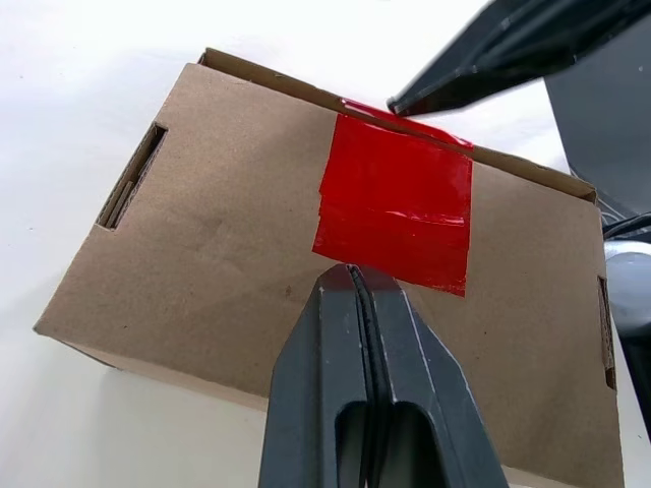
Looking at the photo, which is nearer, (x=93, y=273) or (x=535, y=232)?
(x=93, y=273)

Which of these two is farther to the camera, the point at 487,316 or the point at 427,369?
the point at 487,316

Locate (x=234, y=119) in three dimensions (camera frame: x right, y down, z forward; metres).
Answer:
(-0.026, -0.037, 0.117)

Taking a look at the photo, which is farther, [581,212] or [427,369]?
[581,212]

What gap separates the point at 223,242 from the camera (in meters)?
0.101

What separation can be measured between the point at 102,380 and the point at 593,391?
14.4 cm

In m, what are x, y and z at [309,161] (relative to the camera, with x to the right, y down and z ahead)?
(-0.004, -0.025, 0.117)

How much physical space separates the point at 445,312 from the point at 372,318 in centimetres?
4.5

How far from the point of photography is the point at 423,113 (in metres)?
0.107

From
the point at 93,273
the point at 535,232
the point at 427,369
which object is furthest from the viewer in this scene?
the point at 535,232

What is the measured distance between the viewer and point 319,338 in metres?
0.063

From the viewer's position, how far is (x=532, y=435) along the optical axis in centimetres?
9.6

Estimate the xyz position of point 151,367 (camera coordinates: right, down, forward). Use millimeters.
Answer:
(-39, 28, 90)

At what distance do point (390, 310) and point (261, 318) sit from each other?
36mm

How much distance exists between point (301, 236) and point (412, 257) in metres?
0.032

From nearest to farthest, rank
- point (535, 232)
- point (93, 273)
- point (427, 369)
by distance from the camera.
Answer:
point (427, 369), point (93, 273), point (535, 232)

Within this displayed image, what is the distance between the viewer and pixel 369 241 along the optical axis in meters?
0.111

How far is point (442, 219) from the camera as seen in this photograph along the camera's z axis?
0.119m

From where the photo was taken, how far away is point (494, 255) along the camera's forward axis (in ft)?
0.384

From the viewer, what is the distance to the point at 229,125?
0.379 ft

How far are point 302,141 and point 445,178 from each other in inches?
1.81

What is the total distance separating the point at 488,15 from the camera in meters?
0.098

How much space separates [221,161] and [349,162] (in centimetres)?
3.7
